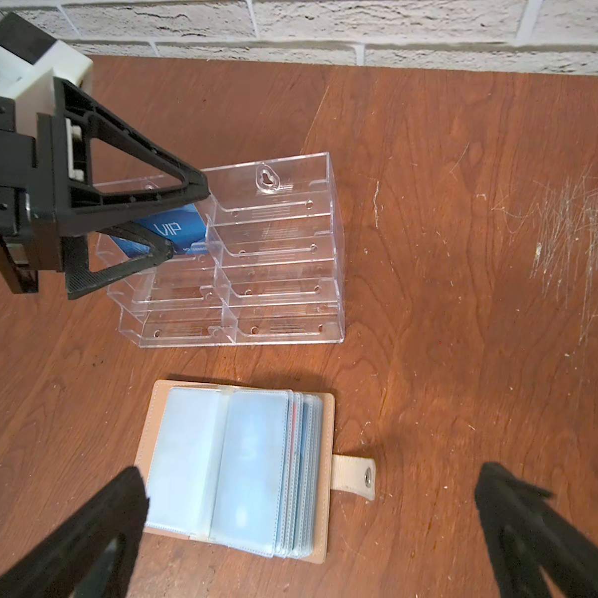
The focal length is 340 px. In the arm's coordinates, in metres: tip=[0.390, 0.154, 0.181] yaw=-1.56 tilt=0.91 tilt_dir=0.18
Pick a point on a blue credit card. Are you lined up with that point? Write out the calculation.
Blue credit card: pixel (178, 225)
Where the gripper would land if lowered vertically: (362, 469)
Error right in the image ≈ -0.117 m
Error up in the image ≈ 0.149 m
Image right, in the arm's axes = (cos(yaw), sin(yaw)) = (cos(-1.56), sin(-1.56)) = (0.011, -1.000)
Image up, in the arm's axes = (-sin(yaw), cos(yaw)) = (1.000, 0.011)
Move = error right * image right + error up * image up = -0.117 * (0.011, -1.000) + 0.149 * (1.000, 0.011) = (0.148, 0.119) m
New position = tip + move = (0.390, 0.154) + (0.148, 0.119) = (0.538, 0.273) m
Length of the move = sqrt(0.148^2 + 0.119^2) = 0.190 m
Lined up (within 0.02 m)? 0.190 >= 0.02, so no
